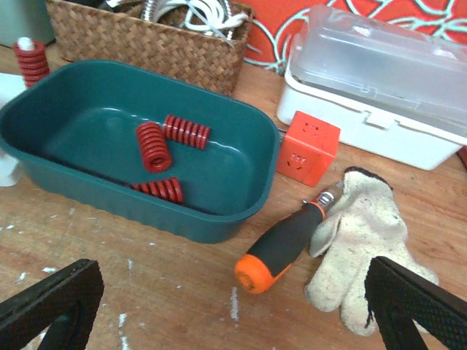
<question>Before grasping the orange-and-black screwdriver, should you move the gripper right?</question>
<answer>yep</answer>
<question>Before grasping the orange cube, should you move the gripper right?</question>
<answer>yep</answer>
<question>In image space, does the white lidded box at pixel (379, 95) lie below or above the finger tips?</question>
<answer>above</answer>
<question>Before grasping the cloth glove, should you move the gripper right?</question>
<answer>yep</answer>
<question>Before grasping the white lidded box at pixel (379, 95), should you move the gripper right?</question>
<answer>yep</answer>
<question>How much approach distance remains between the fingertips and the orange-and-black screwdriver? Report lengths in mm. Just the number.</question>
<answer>129</answer>
